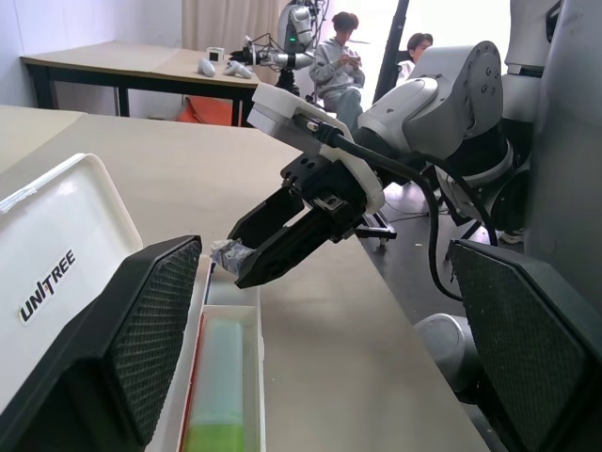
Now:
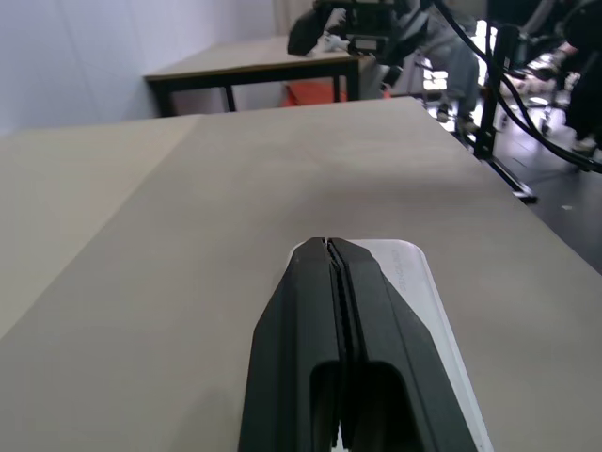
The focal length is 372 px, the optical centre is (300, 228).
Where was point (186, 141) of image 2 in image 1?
[64, 138]
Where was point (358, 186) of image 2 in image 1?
[230, 204]
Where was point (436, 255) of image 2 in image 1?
hidden
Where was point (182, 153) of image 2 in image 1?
[57, 150]
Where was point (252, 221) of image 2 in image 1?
hidden
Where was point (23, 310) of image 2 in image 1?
out of view
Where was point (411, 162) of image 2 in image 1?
hidden
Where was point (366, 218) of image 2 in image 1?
hidden
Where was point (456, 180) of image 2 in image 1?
hidden
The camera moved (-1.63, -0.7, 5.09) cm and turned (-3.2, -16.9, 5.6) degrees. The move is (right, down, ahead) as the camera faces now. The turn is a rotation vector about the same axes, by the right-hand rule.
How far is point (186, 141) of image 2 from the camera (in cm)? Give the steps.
Same point in image 1: (64, 138)
Lens distortion: small
Without the rotation = (64, 138) rotated by (3.2, 16.9, -5.6) degrees = (188, 145)
Parallax in y = 145 - 141 = 4 px, too small to triangulate
Estimated depth ≈ 60.5 cm
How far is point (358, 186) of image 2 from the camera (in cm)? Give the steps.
Same point in image 1: (230, 204)
Lens distortion: small
Without the rotation = (230, 204) rotated by (3.2, 16.9, -5.6) degrees = (337, 185)
Parallax in x = 337 - 358 = -21 px
Pixels from centre = 337 - 300 = 37 px
Depth = (focal length · move right - pixels from centre · move ahead) / parallax = (372 · (-1.63) - 37 · 5.09) / (-21) = (-606.36 - 188.33) / (-21) = -794.69 / (-21) = 37.8 cm
